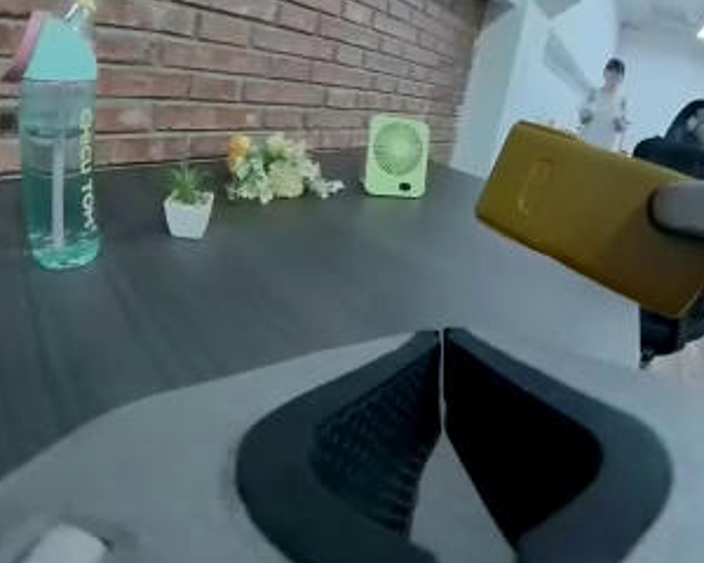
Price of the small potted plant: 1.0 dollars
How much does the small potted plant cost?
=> The small potted plant costs 1.0 dollars.
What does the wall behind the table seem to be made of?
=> Brick
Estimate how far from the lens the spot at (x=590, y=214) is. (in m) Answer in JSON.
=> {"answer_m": 0.173}
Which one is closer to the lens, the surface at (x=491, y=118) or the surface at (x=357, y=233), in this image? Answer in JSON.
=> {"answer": "surface at (x=357, y=233)"}
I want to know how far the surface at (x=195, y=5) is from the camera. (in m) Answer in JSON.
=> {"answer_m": 0.520}
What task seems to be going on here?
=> A gripper seems to be working at a dark table with a few items on it, but the exact task isn't clear.
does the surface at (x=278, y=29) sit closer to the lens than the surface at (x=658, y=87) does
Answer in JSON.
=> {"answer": true}
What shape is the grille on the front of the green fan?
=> Round
